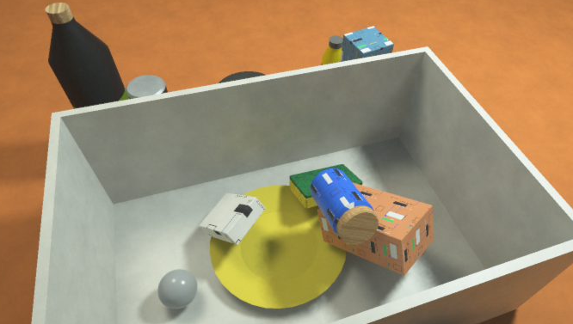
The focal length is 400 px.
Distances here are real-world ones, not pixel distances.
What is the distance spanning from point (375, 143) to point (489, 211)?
0.933ft

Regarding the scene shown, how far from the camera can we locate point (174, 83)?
0.96 meters

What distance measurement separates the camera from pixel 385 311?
1.289 ft

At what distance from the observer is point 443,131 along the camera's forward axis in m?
0.68

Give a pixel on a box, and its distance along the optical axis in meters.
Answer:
[232,217], 0.618 meters

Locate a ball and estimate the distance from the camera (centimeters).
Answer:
(177, 289), 58.0 centimeters

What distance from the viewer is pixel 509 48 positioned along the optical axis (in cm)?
105.9

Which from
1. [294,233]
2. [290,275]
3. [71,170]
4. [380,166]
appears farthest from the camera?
[380,166]

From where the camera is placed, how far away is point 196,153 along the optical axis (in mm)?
702

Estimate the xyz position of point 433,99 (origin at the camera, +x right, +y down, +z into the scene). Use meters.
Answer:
(0.258, -0.110, 0.684)

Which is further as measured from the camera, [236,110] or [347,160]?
[347,160]

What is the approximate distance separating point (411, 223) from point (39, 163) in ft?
2.32

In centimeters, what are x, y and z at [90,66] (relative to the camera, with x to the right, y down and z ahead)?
(-29.4, -14.4, 62.0)

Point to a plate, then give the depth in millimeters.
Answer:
(278, 254), 666 millimeters

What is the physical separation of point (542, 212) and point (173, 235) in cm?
56.6

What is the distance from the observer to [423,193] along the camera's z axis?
29.42 inches

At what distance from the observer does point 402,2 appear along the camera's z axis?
3.981ft

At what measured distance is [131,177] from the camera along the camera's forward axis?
2.297 feet

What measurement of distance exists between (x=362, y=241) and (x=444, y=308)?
0.14m

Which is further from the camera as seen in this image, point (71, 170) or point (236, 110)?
point (236, 110)
